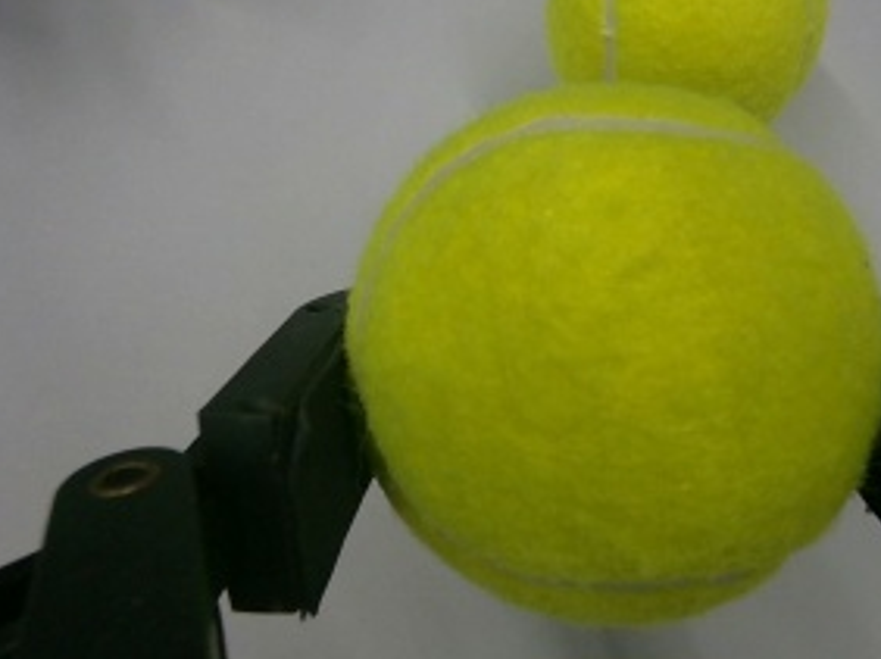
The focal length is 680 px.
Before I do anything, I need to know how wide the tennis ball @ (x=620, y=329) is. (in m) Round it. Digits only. 0.06
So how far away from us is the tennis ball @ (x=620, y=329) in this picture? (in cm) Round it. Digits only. 6
